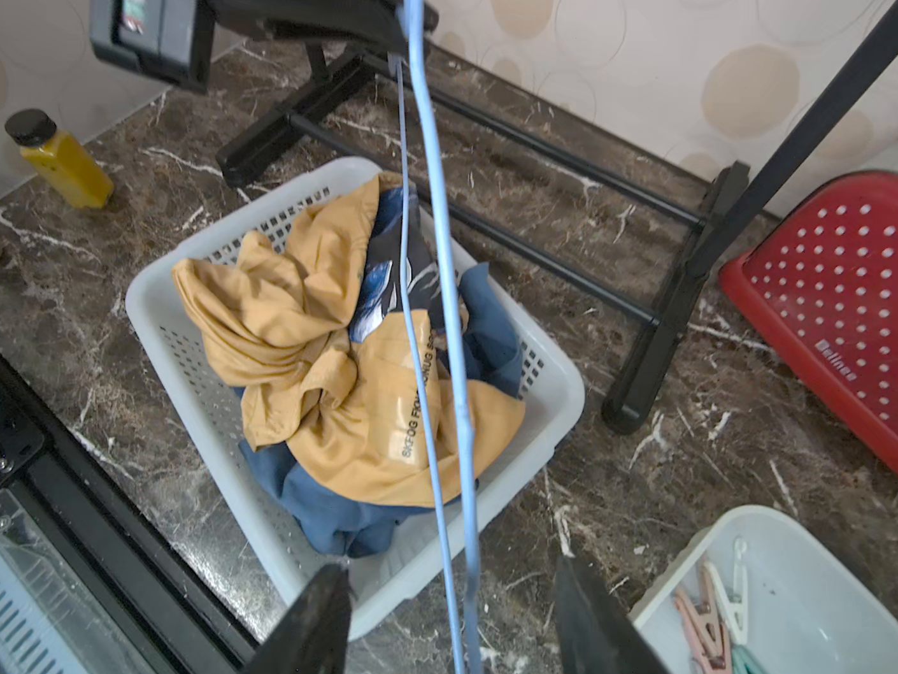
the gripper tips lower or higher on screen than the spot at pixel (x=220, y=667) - Higher
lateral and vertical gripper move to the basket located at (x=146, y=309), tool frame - Left: 26.9 centimetres and down: 5.7 centimetres
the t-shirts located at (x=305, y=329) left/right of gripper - Left
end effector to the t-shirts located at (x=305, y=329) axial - 21.0 centimetres
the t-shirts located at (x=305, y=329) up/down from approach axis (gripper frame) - Down: 4.2 centimetres
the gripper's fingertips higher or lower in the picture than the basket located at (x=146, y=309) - Lower
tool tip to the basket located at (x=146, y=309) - 39.0 centimetres
